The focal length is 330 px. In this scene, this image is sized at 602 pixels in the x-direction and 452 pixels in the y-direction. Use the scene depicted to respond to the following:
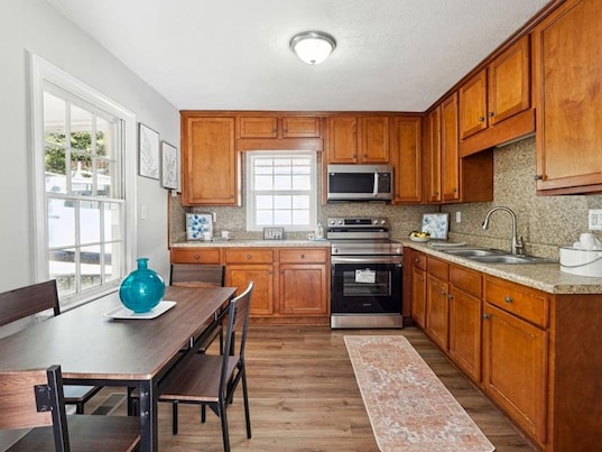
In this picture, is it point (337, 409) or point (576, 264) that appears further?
point (337, 409)

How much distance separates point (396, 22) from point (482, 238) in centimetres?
206

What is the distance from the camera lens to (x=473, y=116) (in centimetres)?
271

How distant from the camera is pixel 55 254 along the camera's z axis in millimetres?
2046

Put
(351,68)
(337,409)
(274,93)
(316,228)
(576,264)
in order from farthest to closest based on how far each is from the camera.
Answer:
1. (316,228)
2. (274,93)
3. (351,68)
4. (337,409)
5. (576,264)

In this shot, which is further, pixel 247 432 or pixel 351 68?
pixel 351 68

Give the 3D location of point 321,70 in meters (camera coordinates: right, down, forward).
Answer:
(0.17, -1.27, 2.70)

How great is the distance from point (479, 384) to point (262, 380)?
148cm

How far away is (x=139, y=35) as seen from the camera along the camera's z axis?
222 centimetres

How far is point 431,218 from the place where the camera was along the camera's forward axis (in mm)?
3912

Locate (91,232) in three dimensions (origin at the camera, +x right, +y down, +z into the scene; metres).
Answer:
(-1.44, 0.05, 2.37)

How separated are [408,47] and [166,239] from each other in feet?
9.21

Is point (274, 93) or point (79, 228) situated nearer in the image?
point (79, 228)

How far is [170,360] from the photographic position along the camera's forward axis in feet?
3.99

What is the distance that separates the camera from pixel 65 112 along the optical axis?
6.98 feet

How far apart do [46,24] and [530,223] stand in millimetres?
3348

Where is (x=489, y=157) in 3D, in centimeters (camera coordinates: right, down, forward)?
(173, -63, 299)

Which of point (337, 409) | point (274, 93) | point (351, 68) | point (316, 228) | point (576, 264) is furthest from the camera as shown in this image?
point (316, 228)

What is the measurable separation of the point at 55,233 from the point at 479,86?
10.3 feet

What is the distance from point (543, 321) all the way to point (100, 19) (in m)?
2.95

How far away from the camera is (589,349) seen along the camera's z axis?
57.2 inches

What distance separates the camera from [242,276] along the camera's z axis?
11.8 ft

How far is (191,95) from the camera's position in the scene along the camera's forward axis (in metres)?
3.37
